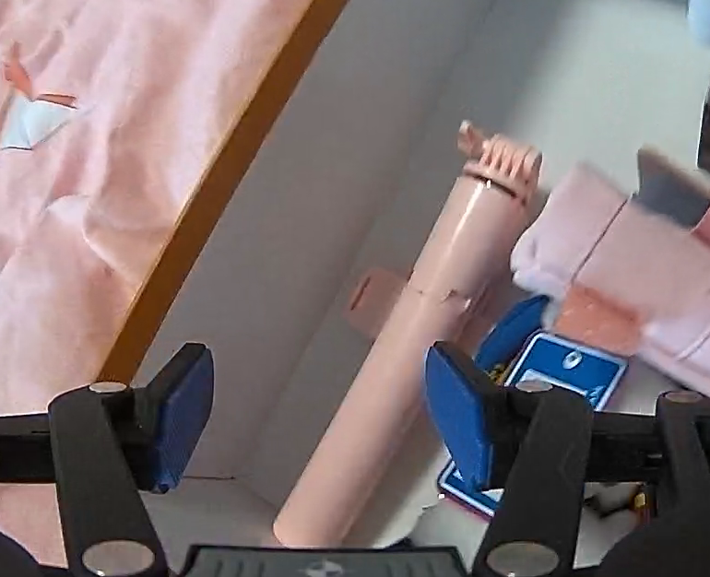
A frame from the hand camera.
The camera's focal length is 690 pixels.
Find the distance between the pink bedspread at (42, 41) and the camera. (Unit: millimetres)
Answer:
469 mm
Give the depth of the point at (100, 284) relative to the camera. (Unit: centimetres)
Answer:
31.9 cm
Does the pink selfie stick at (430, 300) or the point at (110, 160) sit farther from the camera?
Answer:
the point at (110, 160)
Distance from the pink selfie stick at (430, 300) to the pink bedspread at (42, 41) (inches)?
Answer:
15.9 in
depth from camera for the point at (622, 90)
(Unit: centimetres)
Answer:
26.3 cm
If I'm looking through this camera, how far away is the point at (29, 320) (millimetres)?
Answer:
307 mm
